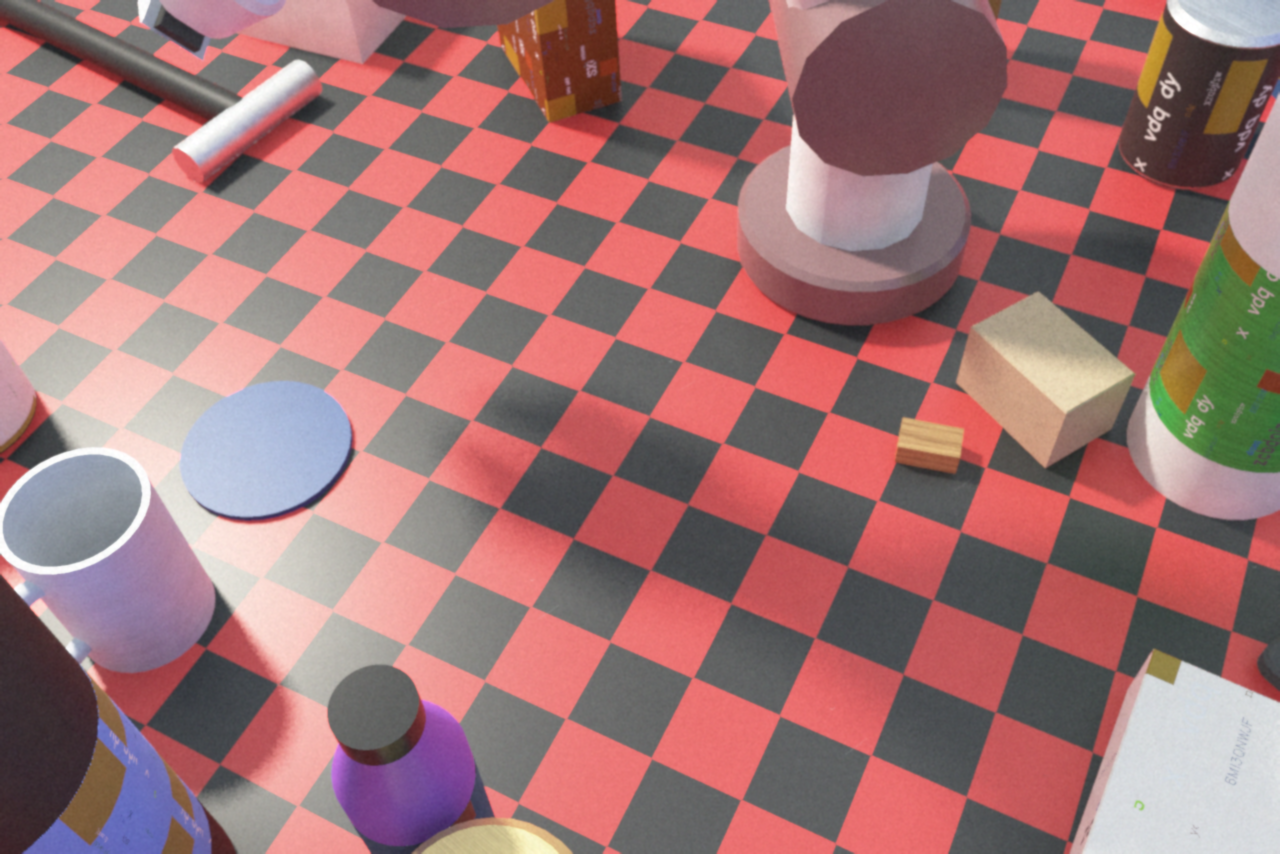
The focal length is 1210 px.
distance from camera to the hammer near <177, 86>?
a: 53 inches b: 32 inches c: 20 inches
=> b: 32 inches
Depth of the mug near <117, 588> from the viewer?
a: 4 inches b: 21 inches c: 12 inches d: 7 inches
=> b: 21 inches
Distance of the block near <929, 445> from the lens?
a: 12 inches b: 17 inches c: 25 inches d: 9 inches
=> c: 25 inches
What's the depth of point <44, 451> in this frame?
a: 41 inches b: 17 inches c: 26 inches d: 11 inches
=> c: 26 inches
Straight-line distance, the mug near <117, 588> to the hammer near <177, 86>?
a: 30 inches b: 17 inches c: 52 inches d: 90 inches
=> b: 17 inches
